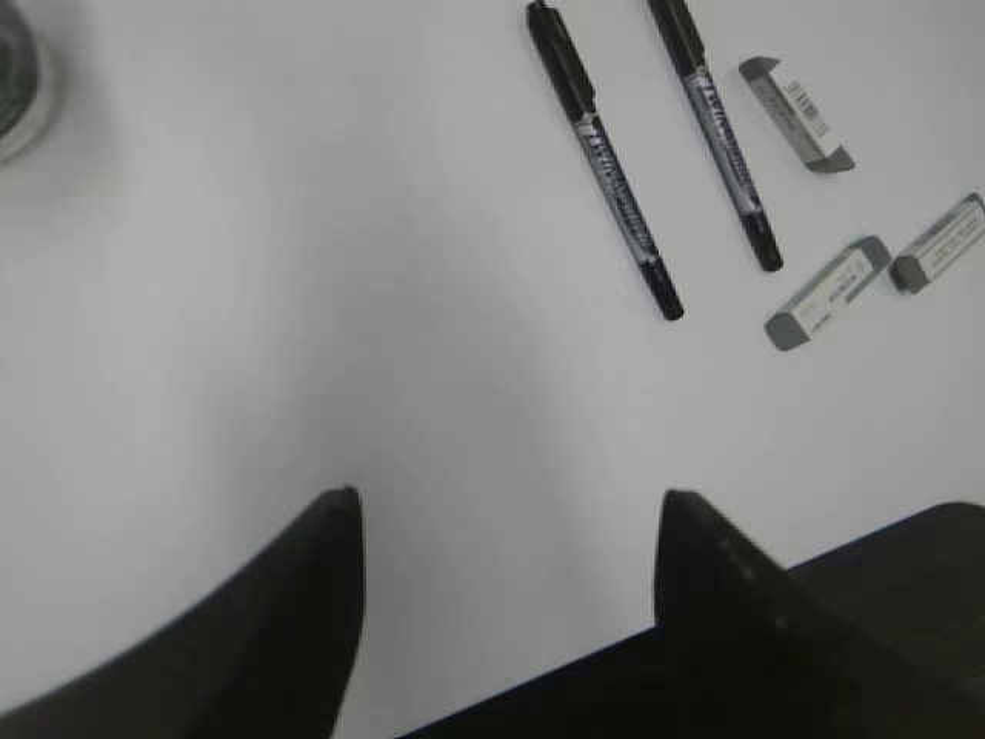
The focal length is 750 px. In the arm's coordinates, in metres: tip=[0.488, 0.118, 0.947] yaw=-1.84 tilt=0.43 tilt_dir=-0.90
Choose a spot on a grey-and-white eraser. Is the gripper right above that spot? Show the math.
Grey-and-white eraser: pixel (781, 93)
Where the gripper would land: (383, 424)
Offset right in the picture ≈ 0.165 m
Offset up in the picture ≈ 0.136 m
Picture right, in the arm's axes = (cos(yaw), sin(yaw)) = (cos(-1.84), sin(-1.84)) = (-0.266, -0.964)
Picture up, in the arm's axes = (-sin(yaw), cos(yaw)) = (0.964, -0.266)
Move = offset right × picture right + offset up × picture up = 0.165 × (-0.266, -0.964) + 0.136 × (0.964, -0.266) = (0.087, -0.195) m
Goal = tip + move = (0.488, 0.118) + (0.087, -0.195) = (0.575, -0.077) m
Distance to move = √(0.087² + (-0.195)²) = 0.214 m
Lined up (within 0.02 m)? 0.214 ≥ 0.02, so no
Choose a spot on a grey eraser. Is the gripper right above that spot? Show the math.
Grey eraser: pixel (808, 311)
Where the gripper would land: (383, 424)
Offset right in the picture ≈ 0.184 m
Offset up in the picture ≈ 0.044 m
Picture right, in the arm's axes = (cos(yaw), sin(yaw)) = (cos(-1.84), sin(-1.84)) = (-0.266, -0.964)
Picture up, in the arm's axes = (-sin(yaw), cos(yaw)) = (0.964, -0.266)
Move = offset right × picture right + offset up × picture up = 0.184 × (-0.266, -0.964) + 0.044 × (0.964, -0.266) = (-0.007, -0.189) m
Goal = tip + move = (0.488, 0.118) + (-0.007, -0.189) = (0.481, -0.071) m
Distance to move = √((-0.007)² + (-0.189)²) = 0.189 m
Lined up (within 0.02 m)? 0.189 ≥ 0.02, so no
